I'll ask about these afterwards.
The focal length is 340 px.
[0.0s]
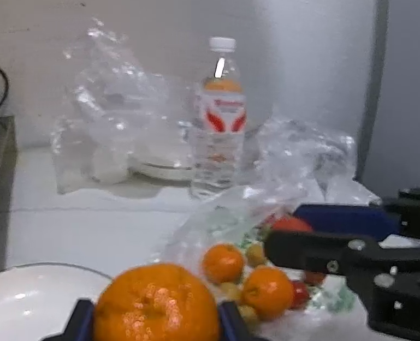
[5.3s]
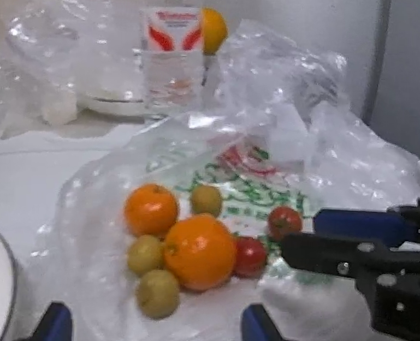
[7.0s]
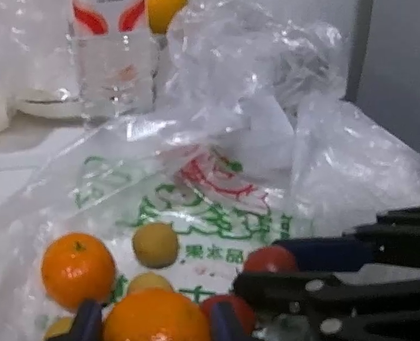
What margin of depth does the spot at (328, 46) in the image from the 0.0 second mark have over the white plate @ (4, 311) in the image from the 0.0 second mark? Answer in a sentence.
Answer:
The spot at (328, 46) in the image from the 0.0 second mark is 64.2 centimetres farther back.
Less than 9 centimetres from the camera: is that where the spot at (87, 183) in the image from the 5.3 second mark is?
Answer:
No.
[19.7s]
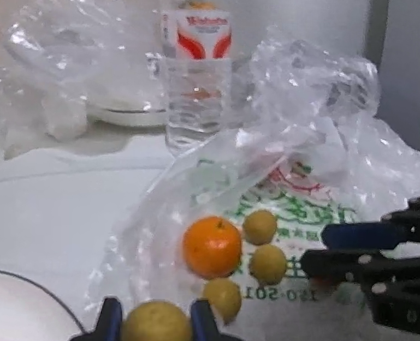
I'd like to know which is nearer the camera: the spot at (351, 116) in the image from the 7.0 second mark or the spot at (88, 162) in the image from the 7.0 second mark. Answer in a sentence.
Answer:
The spot at (88, 162) in the image from the 7.0 second mark sits closer.
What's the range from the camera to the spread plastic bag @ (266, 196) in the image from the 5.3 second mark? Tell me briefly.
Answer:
Roughly 29.5 centimetres from the viewpoint.
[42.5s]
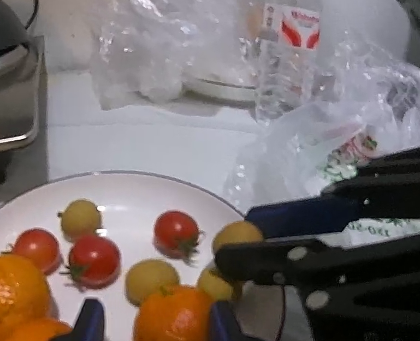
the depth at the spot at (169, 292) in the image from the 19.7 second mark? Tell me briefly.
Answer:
That's 19.4 centimetres.
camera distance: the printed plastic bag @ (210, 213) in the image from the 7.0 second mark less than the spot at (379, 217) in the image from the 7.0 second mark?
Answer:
No.
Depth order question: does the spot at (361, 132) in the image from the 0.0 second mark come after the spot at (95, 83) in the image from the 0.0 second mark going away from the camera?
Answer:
Yes.
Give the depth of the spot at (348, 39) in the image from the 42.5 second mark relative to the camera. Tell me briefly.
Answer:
Roughly 36.4 centimetres.
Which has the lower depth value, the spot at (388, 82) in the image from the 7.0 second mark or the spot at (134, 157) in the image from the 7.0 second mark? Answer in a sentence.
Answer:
The spot at (134, 157) in the image from the 7.0 second mark is closer to the camera.
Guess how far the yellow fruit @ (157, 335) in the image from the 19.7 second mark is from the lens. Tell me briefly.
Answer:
It's 9.6 centimetres away.
